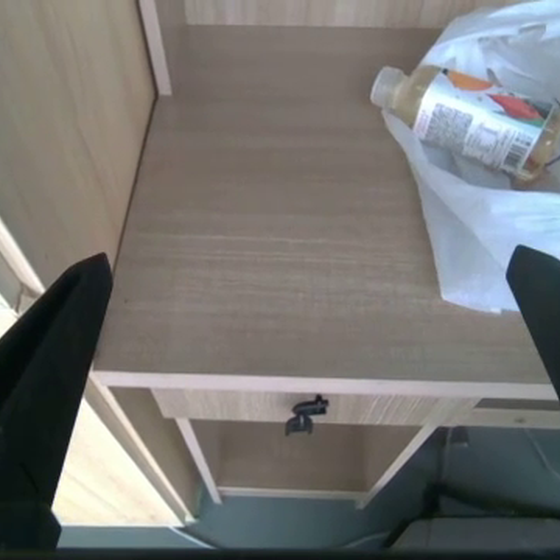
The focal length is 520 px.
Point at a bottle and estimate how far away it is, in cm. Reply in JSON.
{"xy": [500, 126], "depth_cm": 44.5}
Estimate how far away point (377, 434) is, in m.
0.794
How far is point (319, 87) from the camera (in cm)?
55.6
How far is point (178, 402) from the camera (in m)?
0.460
